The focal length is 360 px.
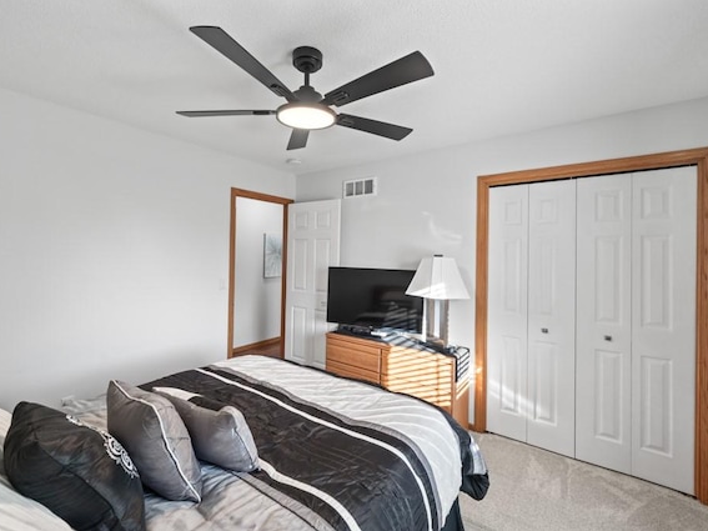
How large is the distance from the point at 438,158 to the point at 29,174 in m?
3.26

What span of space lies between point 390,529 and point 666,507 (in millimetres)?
2188

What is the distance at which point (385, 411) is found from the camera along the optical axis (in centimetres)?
180

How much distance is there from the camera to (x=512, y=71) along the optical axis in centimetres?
207

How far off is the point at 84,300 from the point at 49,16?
1916mm

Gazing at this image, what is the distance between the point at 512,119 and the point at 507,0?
1363mm

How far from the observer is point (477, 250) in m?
3.22

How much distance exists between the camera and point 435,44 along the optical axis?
1.80 metres

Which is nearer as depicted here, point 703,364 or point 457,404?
point 703,364

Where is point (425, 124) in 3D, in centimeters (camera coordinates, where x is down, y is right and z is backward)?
(-111, 56, -286)

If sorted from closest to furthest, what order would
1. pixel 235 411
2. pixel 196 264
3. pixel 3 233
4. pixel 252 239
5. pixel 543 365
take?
pixel 235 411, pixel 3 233, pixel 543 365, pixel 196 264, pixel 252 239

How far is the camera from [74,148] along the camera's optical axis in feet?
8.63

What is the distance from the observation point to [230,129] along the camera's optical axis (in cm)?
300

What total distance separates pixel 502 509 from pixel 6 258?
3572 millimetres

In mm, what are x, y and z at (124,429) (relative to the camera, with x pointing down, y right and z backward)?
(537, -756, -1151)

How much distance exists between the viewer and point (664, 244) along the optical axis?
2512mm

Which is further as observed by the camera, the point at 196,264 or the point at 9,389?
the point at 196,264

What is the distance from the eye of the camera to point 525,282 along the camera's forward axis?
3.02 metres

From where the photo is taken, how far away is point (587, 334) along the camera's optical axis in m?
2.77

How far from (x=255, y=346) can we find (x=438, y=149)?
3933 mm

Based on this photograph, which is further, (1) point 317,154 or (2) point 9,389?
(1) point 317,154

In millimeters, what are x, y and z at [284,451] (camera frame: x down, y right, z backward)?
(759, -288, -1455)

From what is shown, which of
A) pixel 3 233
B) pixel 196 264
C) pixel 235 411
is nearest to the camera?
pixel 235 411
